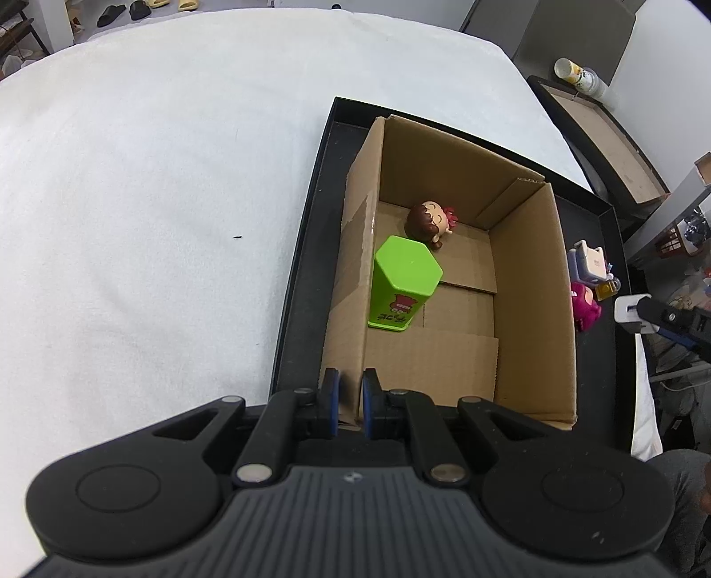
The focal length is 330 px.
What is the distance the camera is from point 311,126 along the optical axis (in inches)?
12.82

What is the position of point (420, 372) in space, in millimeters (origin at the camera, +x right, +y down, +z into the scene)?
(54, 58, 252)

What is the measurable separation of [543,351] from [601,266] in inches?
6.98

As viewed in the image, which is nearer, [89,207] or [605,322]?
[89,207]

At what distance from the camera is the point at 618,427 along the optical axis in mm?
285

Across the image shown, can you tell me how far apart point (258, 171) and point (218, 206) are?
5.3 cm

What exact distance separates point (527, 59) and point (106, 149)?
2.917ft

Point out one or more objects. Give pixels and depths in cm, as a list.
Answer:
- black tray (302, 248): 27.2 cm
- open cardboard box (528, 284): 24.9 cm
- white block (630, 313): 20.2 cm
- green hexagonal tin (402, 284): 21.2 cm

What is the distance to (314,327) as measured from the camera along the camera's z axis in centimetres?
25.4

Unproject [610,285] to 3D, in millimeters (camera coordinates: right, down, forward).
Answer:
(323, -16, 322)

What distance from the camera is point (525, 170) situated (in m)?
0.232

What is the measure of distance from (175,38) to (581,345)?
28.17 inches

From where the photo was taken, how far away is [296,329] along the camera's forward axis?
25.0cm

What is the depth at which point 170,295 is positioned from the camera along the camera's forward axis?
23.7cm

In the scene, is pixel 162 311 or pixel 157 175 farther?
pixel 157 175

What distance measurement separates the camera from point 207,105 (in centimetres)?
31.0

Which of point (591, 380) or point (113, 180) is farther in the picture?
point (591, 380)

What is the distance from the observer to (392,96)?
37.4 centimetres
